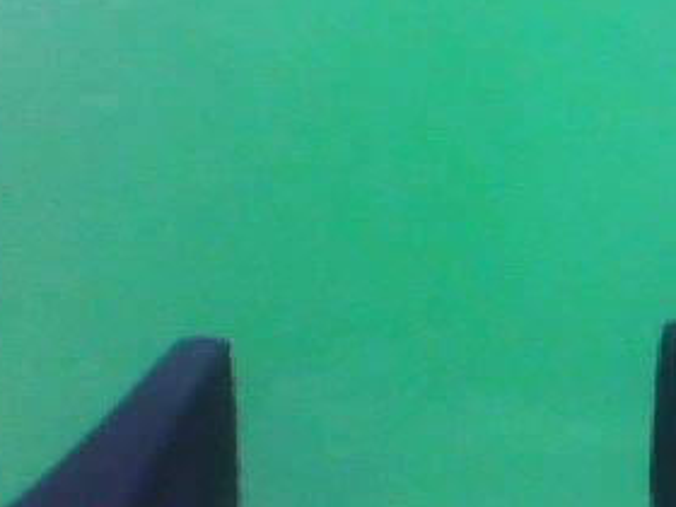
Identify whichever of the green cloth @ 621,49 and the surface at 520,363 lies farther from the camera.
the green cloth @ 621,49
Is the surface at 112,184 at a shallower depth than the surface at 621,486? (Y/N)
N
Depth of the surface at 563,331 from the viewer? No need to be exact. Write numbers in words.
forty-two centimetres
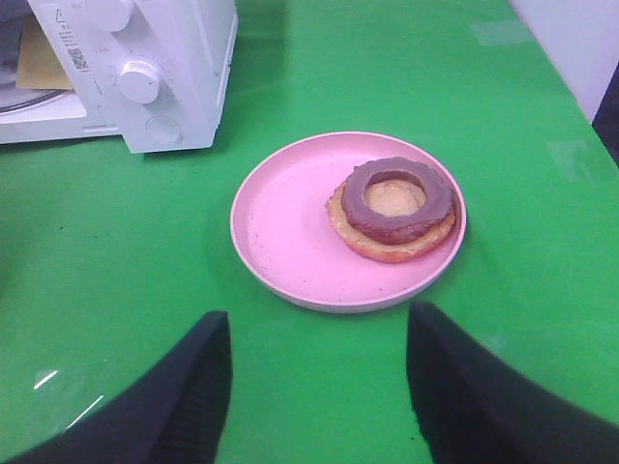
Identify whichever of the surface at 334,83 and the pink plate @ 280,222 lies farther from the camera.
the surface at 334,83
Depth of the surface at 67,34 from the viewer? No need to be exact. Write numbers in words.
forty-two centimetres
